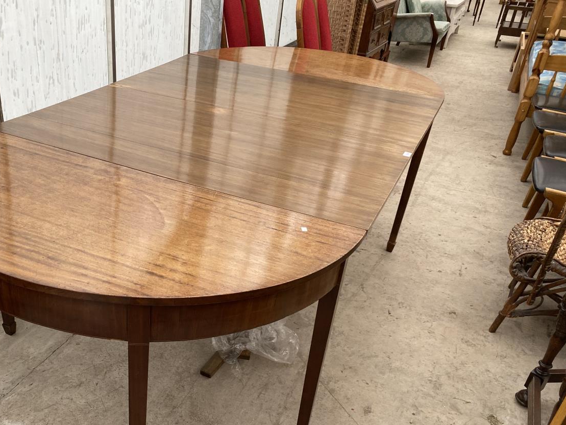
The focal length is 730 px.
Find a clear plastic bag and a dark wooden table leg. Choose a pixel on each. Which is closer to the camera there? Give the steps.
Clear plastic bag: pixel (259, 343), depth ≈ 315.1 cm
Dark wooden table leg: pixel (137, 414), depth ≈ 211.1 cm
Comparison: 211.1 < 315.1
Closer: dark wooden table leg
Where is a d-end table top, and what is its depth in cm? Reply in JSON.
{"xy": [184, 179], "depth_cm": 229.4}
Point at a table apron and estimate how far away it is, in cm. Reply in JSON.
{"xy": [117, 312], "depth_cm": 187.2}
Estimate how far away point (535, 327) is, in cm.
342.8
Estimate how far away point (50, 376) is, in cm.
296.2
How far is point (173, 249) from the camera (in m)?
1.960
